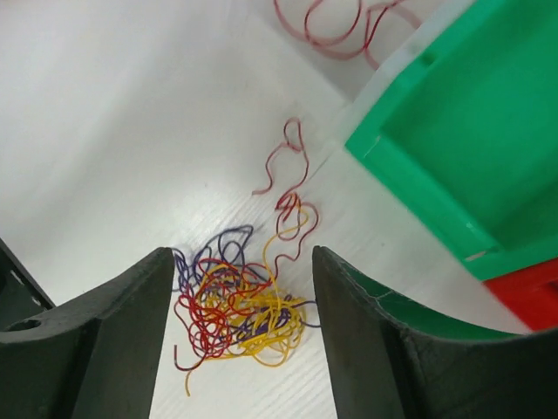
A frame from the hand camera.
The left/right gap between the gripper fingers and the green tray at column 484, row 137 measures 16.4 cm to the right.
Along the gripper's pointing direction, the green tray at column 484, row 137 lies ahead of the fingertips by 11.7 cm.
